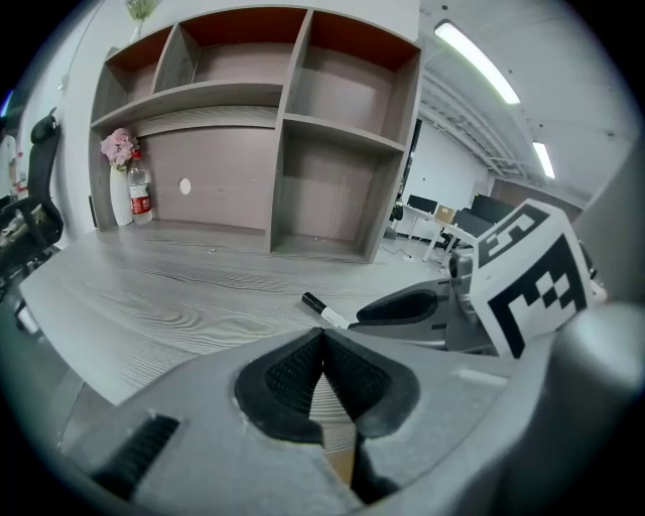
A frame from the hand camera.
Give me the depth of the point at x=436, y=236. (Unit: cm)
222 centimeters
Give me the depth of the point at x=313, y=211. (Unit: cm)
43 centimeters
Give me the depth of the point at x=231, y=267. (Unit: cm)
26 centimeters
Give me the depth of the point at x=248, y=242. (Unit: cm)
35 centimeters
